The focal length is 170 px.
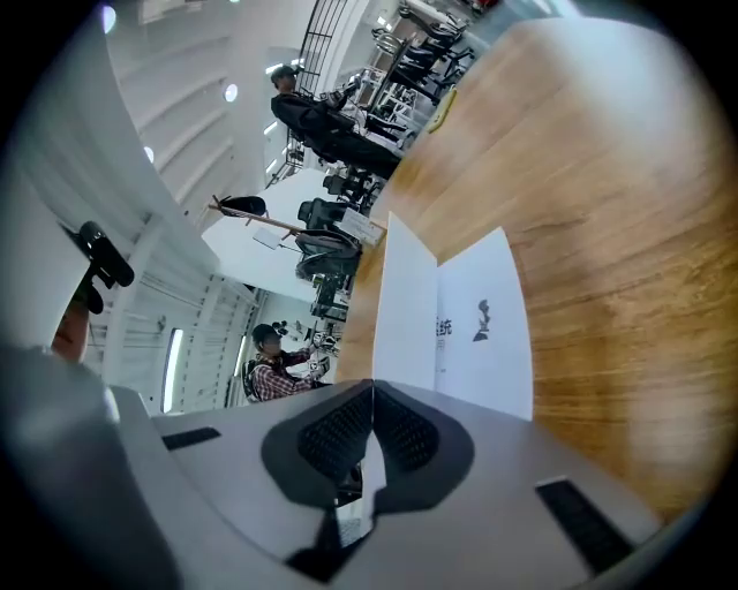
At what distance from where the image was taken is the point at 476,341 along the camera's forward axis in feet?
0.51

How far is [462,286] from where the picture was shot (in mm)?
192

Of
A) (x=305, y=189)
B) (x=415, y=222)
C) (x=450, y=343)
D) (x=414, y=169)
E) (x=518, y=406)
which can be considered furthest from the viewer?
(x=305, y=189)

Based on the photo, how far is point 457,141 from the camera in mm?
270

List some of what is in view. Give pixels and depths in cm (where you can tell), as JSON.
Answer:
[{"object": "cover", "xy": [408, 312]}, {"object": "inner page", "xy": [490, 323], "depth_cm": 14.6}, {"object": "bench", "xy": [612, 231]}]

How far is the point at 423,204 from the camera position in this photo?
0.34 metres

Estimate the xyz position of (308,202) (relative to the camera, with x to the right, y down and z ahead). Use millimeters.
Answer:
(-897, -1295, 2172)

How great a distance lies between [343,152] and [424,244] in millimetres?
1596

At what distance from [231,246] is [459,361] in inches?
155.95

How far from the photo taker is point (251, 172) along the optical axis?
4.28 m

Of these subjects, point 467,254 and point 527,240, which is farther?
point 467,254

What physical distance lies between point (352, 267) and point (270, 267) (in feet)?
8.78

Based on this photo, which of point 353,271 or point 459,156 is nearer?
point 459,156

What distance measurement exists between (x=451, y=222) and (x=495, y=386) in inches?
8.86

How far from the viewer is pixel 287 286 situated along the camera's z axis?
3.07 meters

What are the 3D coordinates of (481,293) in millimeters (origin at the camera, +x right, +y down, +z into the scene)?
(113, -2, 166)

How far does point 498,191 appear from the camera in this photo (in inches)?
6.52

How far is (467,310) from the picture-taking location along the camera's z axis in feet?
0.58
